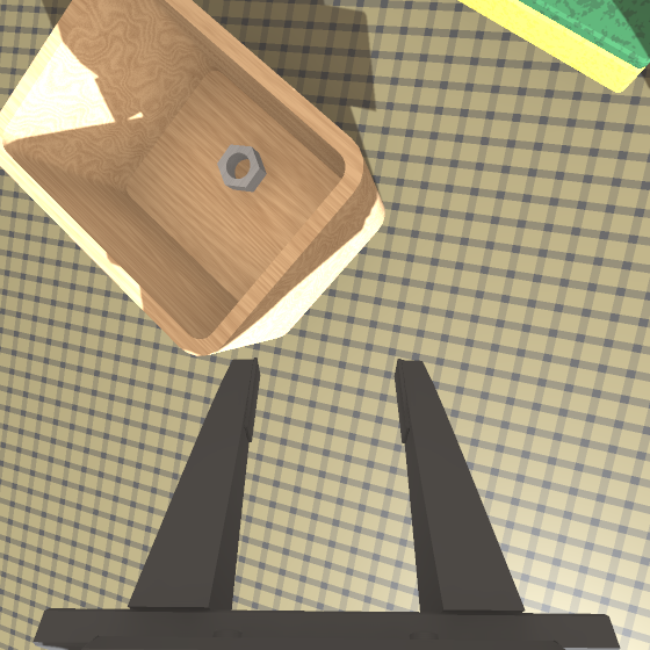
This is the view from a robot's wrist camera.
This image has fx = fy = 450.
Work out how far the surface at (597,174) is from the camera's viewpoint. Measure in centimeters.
19.6 centimetres
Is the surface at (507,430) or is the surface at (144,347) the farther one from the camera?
the surface at (144,347)
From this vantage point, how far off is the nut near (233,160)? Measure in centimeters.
22.4 centimetres
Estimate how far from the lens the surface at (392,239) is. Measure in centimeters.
21.7 centimetres
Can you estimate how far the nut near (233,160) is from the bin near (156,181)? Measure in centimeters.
4.7 centimetres
